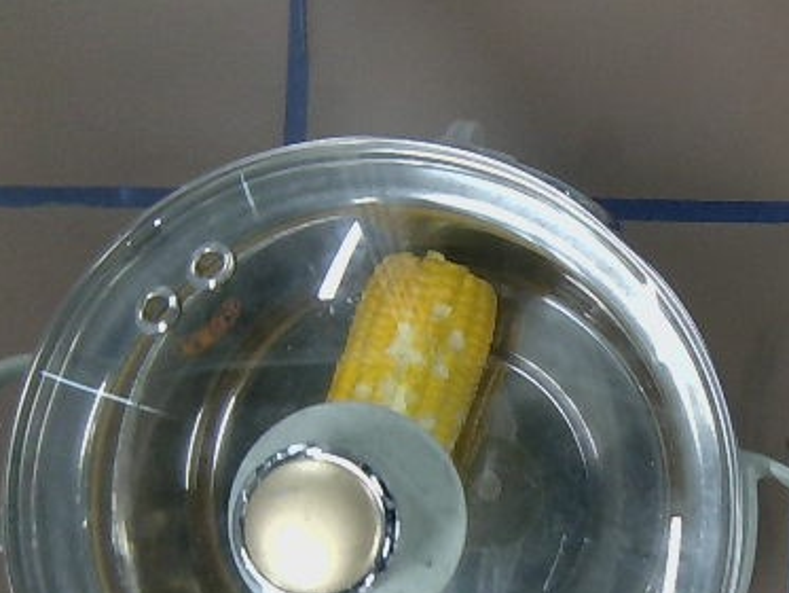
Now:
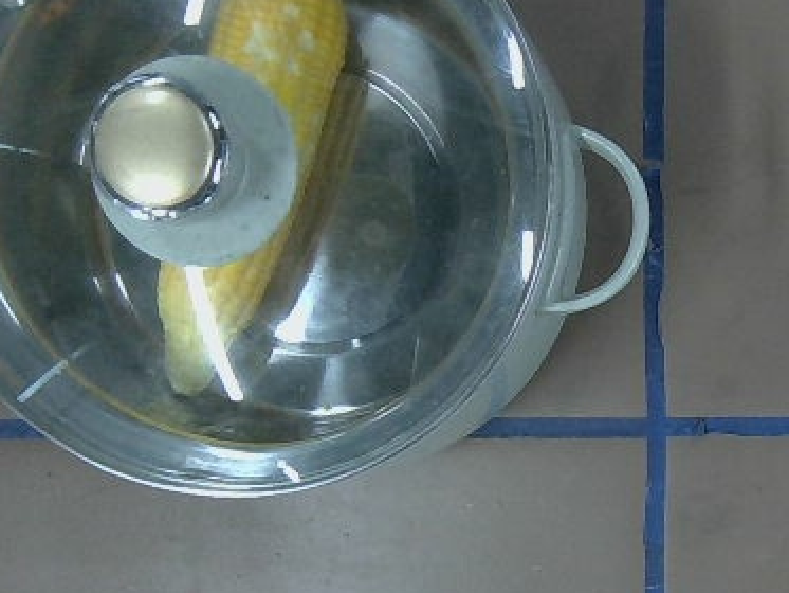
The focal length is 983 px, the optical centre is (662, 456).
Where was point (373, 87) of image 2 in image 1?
[516, 371]
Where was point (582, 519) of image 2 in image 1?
out of view
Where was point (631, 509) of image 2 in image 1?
out of view
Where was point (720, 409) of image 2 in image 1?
out of view
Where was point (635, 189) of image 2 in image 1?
out of view
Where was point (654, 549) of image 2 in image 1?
out of view
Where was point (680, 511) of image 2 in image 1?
out of view
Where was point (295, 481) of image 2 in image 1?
out of view
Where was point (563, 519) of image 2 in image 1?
out of view
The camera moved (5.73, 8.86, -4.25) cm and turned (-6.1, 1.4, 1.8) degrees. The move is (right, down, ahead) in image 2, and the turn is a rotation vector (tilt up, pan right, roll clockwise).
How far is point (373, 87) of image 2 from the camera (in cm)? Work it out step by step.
In image 1: (516, 371)
Lens distortion: small
Corrected for the turn = (516, 371) rotated by (6.1, -1.4, -1.8) degrees = (485, 269)
Disparity in y = 269 - 87 = 182 px
Pixels from centre = 269 - 456 = -187 px
Depth = (focal length · move down - pixels from centre · move ahead) / disparity = (983 · 8.86 - (-187) · (-4.25)) / 182 = (8709.38 - 794.75) / 182 = 7914.63 / 182 = 43.5 cm
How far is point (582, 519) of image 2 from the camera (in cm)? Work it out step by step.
In image 1: out of view, so can't triangulate
Depth by eye ≈ 50.6 cm
